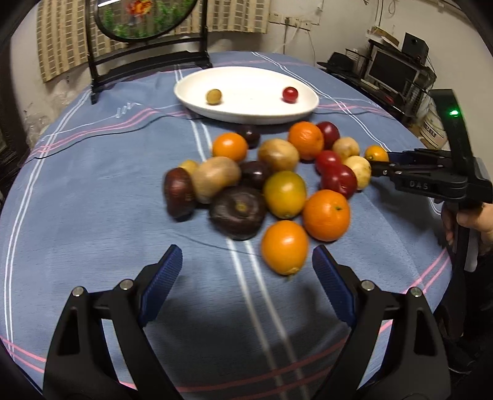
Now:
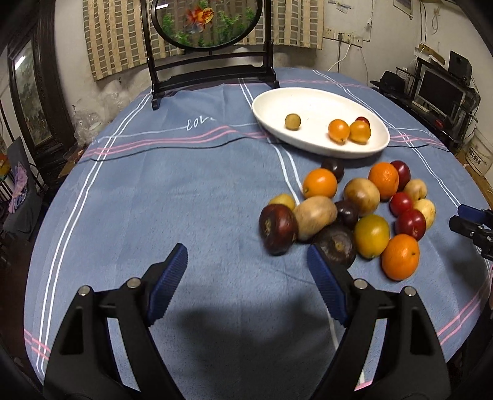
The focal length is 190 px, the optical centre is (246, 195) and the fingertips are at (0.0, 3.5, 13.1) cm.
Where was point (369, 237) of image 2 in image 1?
[278, 194]
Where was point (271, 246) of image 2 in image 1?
[171, 210]
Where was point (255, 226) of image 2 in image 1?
[162, 194]
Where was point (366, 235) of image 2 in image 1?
[275, 193]
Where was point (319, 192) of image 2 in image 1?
[225, 156]
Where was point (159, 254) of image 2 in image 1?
[83, 232]
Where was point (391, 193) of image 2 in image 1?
[314, 152]
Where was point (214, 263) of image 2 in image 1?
[124, 233]
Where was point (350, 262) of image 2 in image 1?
[255, 222]
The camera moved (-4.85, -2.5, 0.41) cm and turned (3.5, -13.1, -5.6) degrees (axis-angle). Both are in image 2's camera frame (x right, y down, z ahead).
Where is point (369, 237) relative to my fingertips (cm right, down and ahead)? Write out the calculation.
Match in image 1: (278, 194)
Lens distortion: too large to triangulate
Depth by eye ≈ 13.7 cm
Right of the camera ≈ 10.7 cm
Down from the camera ≈ 3.7 cm
From the fingertips = (right, down, depth) − fingertips = (10.7, 3.7, 13.7) − (0.0, 3.5, 13.1) = (10.7, 0.2, 0.6) cm
Is that point where the fingertips would close? no
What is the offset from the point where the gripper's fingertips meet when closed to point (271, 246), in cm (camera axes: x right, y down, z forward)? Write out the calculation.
Match in image 1: (171, 210)
Lens distortion: too large to triangulate
Depth by eye ≈ 14.9 cm
Right of the camera ≈ 2.0 cm
Down from the camera ≈ 4.2 cm
From the fingertips = (right, down, depth) − fingertips = (2.0, 4.2, 14.9) − (0.0, 3.5, 13.1) = (2.0, 0.7, 1.8) cm
Is that point where the fingertips would close? no
